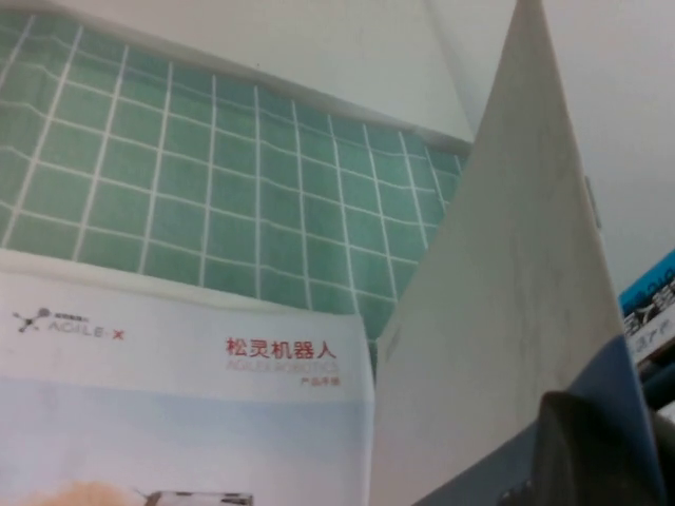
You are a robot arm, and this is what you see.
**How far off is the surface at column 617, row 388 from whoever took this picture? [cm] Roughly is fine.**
10 cm

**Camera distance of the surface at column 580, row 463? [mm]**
87 mm

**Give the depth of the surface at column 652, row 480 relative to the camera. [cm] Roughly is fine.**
8 cm

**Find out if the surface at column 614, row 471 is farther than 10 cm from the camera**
no

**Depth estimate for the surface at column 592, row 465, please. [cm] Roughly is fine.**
9 cm

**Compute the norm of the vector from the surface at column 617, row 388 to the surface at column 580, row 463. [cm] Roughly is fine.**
2 cm

